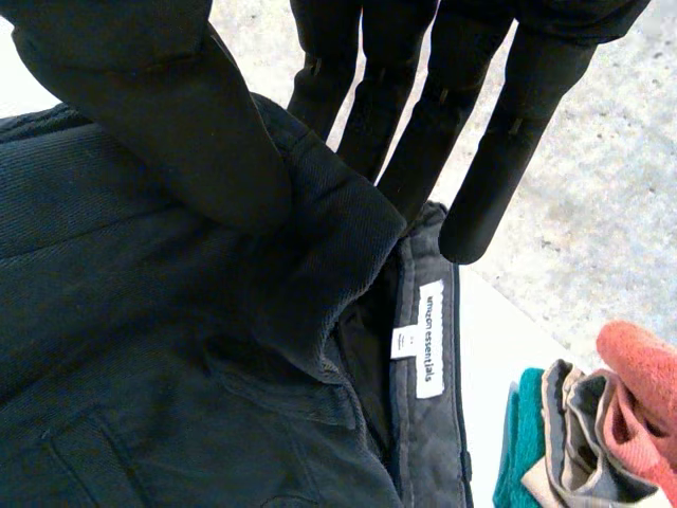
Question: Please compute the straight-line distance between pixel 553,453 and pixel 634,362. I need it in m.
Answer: 0.096 m.

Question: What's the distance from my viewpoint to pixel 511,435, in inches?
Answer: 13.9 in.

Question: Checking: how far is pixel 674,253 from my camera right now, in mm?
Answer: 561 mm.

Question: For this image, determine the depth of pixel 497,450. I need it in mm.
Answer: 355 mm.

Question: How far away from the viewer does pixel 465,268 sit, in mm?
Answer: 671 mm.

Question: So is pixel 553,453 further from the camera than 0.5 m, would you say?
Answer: No.

